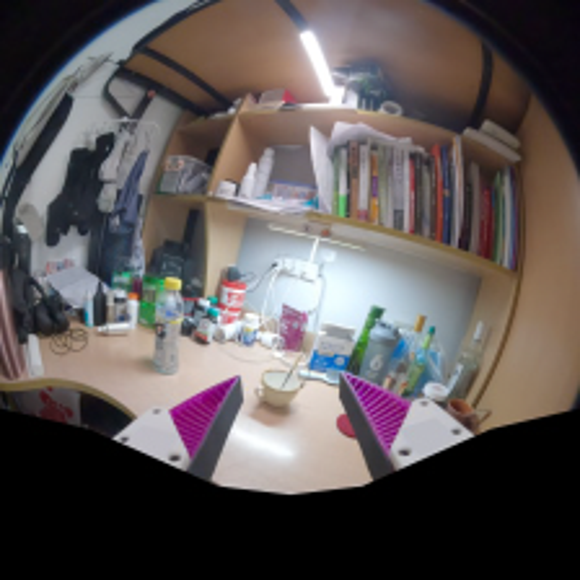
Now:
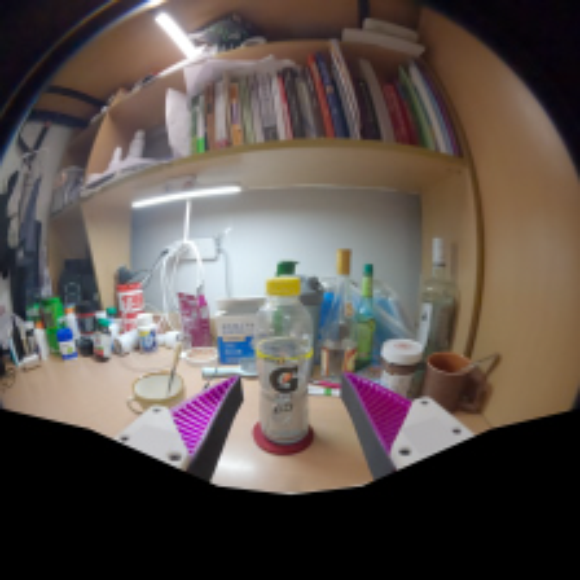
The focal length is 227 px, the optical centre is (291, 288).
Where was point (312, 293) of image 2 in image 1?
[392, 339]
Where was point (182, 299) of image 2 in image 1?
[286, 310]
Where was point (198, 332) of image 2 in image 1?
[291, 339]
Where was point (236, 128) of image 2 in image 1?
[375, 202]
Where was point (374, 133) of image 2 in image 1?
[466, 239]
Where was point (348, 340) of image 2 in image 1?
[404, 375]
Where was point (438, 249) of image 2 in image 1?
[479, 329]
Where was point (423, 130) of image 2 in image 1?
[497, 242]
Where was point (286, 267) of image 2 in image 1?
[377, 312]
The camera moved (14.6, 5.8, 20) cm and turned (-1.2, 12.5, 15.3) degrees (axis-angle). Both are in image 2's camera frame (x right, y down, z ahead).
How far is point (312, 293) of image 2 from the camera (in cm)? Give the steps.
In image 1: (392, 339)
Lens distortion: too large to triangulate
Depth by eye ≈ 45.1 cm
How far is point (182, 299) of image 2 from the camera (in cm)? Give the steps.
In image 1: (286, 310)
Lens distortion: too large to triangulate
Depth by eye ≈ 60.6 cm
